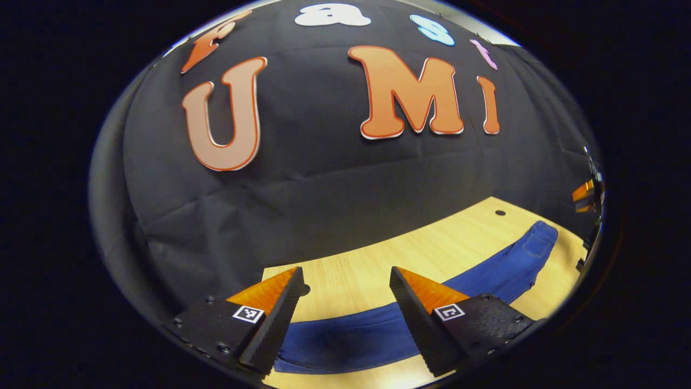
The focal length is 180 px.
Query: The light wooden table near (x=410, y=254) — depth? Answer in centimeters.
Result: 49.8 centimeters
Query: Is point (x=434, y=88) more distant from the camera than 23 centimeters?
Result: Yes
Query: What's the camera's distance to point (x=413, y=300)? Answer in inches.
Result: 3.5 inches
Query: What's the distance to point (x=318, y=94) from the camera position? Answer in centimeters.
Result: 41.1 centimeters
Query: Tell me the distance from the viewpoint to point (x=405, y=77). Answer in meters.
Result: 0.393 meters
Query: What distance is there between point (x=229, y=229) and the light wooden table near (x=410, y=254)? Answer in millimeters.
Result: 617 millimeters
